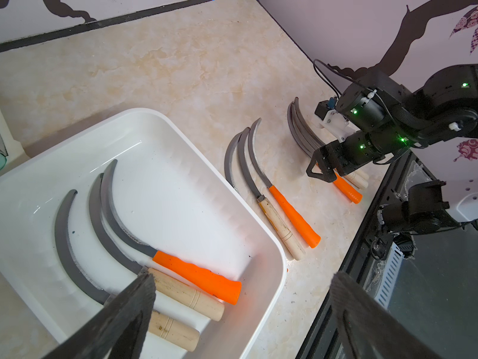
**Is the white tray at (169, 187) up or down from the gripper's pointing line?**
down

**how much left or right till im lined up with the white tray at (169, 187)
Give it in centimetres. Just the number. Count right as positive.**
-12.6

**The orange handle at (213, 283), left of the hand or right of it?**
left

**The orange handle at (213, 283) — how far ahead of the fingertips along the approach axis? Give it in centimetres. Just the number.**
14.5

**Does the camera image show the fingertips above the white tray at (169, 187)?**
no

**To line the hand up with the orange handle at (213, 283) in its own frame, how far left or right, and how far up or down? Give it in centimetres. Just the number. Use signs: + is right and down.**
(-4.2, 20.1)

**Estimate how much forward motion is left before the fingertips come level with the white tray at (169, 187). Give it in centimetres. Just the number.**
24.6

